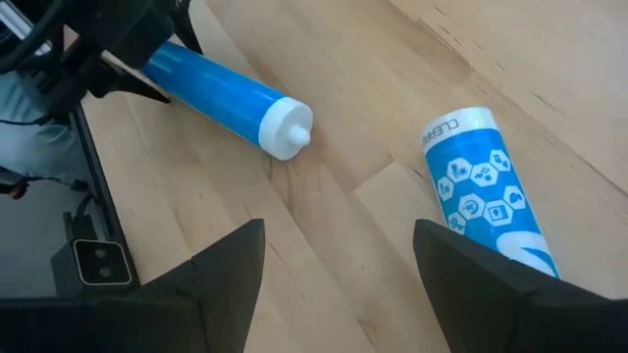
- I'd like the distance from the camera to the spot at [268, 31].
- 12.9in.
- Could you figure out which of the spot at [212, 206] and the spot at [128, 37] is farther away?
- The spot at [212, 206].
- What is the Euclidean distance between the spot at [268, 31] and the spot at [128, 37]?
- 5.9in.
